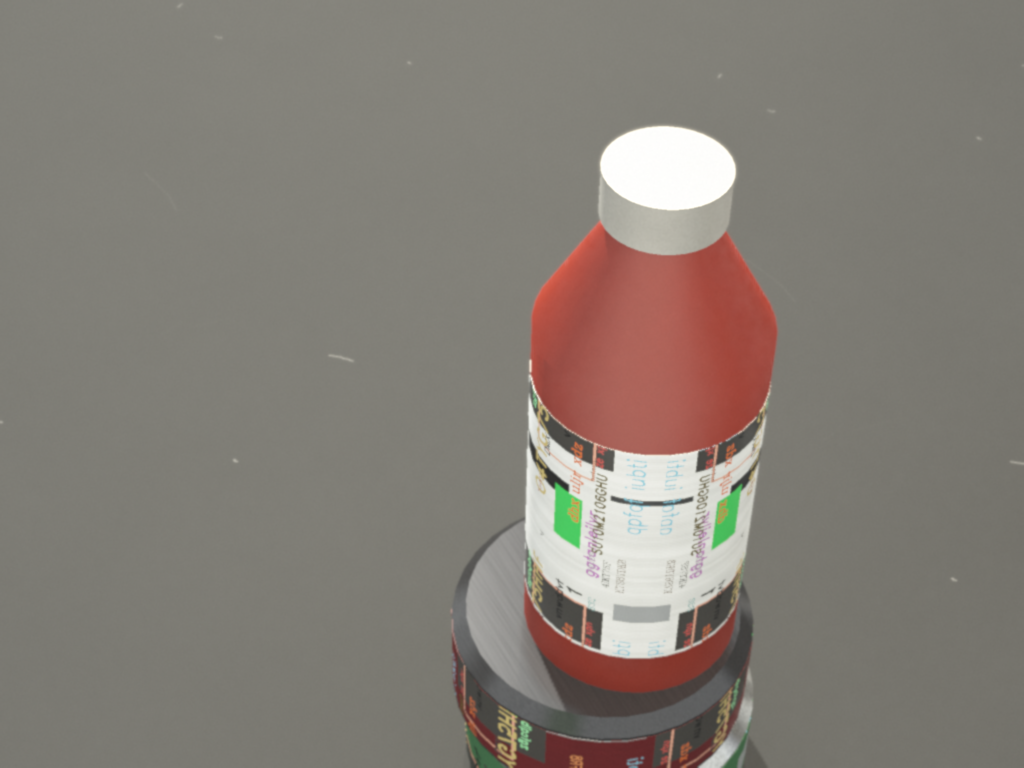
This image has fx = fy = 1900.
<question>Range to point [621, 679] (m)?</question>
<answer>0.508</answer>
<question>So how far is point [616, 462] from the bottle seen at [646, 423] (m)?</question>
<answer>0.016</answer>
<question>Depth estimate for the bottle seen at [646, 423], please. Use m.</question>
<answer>0.440</answer>
